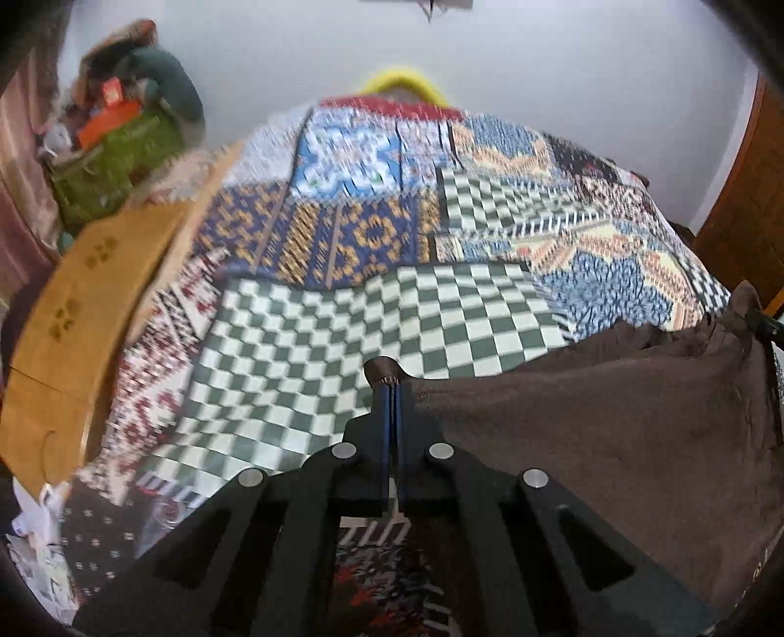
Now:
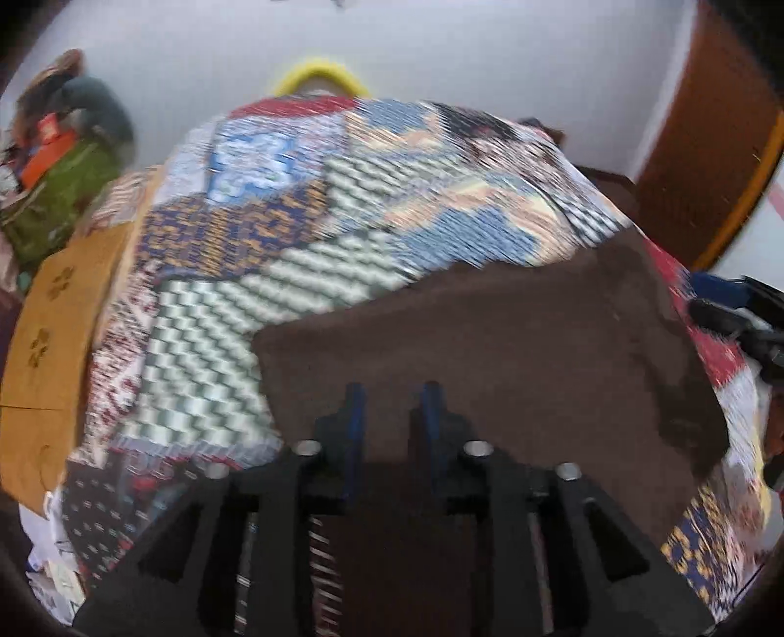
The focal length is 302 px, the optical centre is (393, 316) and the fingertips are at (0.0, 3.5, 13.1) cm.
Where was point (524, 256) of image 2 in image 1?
[661, 321]
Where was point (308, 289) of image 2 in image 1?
[429, 323]
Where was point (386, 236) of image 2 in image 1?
[524, 274]
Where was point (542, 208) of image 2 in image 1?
[671, 268]
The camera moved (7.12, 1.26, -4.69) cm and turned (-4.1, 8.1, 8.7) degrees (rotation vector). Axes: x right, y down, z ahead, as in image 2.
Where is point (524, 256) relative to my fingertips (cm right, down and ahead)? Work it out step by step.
Match in image 1: (661, 321)
Lens distortion: too large to triangulate
Estimated depth ≈ 24.2 cm
Right of the camera ≈ 11.4 cm
Down from the camera ≈ -5.3 cm
Offset = (right, down, depth) - fingertips = (11.4, -5.3, 24.2) - (0.0, 3.5, 13.1) = (11.4, -8.8, 11.1) cm
Would the fingertips close on that exact spot? no
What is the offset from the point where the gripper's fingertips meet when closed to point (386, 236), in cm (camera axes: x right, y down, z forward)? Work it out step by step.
Match in image 1: (524, 274)
Lens distortion: too large to triangulate
Estimated depth ≈ 28.3 cm
Right of the camera ≈ -0.6 cm
Down from the camera ≈ -7.7 cm
Offset = (right, down, depth) - fingertips = (-0.6, -7.7, 28.3) - (0.0, 3.5, 13.1) = (-0.6, -11.2, 15.2) cm
Would the fingertips close on that exact spot? no
